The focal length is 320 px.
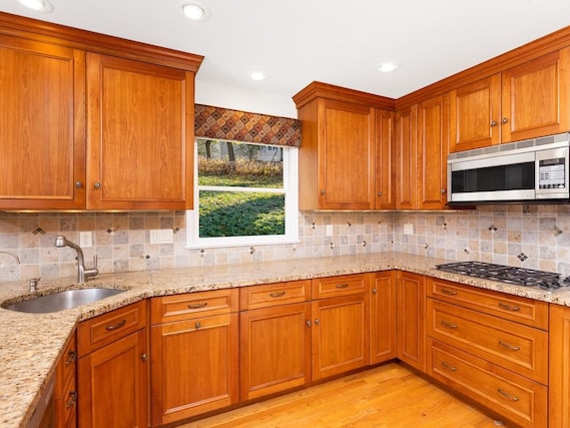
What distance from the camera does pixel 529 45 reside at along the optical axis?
2.00m

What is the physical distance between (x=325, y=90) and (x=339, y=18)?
939mm

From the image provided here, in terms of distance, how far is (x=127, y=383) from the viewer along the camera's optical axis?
5.79ft

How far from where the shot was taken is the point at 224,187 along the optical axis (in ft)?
9.00

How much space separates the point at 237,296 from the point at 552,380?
183cm

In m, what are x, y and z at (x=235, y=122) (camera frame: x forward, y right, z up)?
(2.65, -0.40, 0.74)

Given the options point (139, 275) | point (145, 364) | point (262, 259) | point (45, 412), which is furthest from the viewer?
point (262, 259)

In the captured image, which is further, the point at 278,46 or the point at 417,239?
the point at 417,239

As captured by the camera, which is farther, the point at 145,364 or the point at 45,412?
the point at 145,364

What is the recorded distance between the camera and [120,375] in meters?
1.72

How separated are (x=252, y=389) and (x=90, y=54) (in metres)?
2.32

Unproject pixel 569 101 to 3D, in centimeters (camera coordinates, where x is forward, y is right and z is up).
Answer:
(187, 165, 65)

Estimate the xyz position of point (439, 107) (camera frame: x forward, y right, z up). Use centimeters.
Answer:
(265, 126, 87)

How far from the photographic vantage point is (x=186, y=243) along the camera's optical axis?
8.36ft

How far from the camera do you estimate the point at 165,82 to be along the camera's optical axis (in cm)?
212

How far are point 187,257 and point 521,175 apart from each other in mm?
2391

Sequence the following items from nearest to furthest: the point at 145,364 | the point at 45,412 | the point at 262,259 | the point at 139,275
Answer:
1. the point at 45,412
2. the point at 145,364
3. the point at 139,275
4. the point at 262,259

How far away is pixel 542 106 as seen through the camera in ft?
6.52

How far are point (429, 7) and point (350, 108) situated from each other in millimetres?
1213

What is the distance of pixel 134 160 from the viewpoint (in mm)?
2027

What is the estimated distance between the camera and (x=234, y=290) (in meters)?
2.10

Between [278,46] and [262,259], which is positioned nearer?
[278,46]

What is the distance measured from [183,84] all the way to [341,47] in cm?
105
